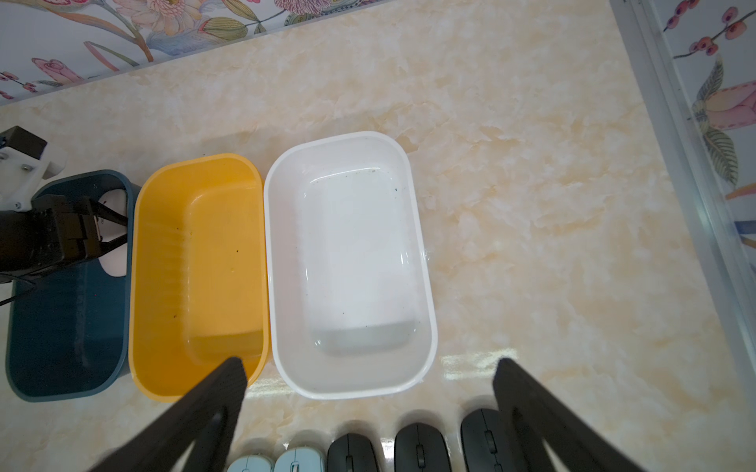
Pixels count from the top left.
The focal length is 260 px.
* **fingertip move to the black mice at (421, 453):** 2.0 in right, then 8.7 in down, then 3.2 in forward
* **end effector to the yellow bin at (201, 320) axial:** 7.6 in
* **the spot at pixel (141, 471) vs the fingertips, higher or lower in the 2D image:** lower
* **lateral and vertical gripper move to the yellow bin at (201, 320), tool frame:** 8.7 in left, then 6.6 in down
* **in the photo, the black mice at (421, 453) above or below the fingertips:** below
